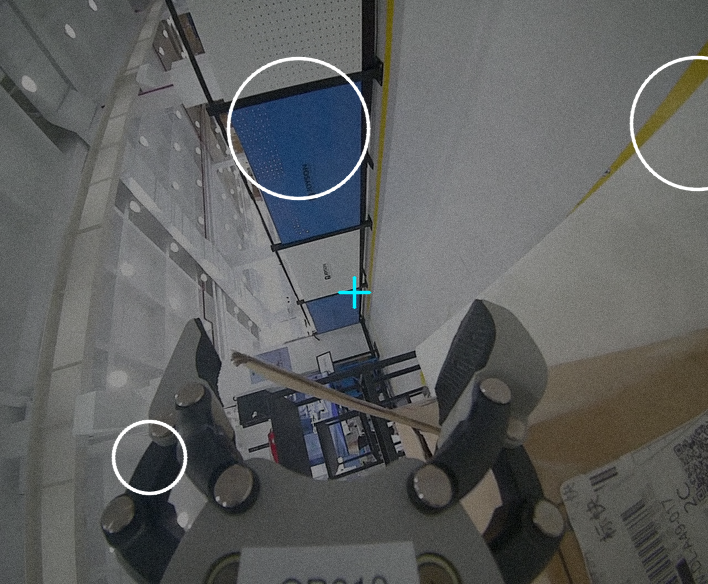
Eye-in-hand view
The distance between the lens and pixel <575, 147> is 0.71 m.
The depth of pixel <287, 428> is 0.89 m.
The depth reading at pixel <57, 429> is 2.59 m.
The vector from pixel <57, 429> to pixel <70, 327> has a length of 1.08 m.
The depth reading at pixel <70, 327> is 2.88 m.
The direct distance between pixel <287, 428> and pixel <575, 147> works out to 1.24 m.
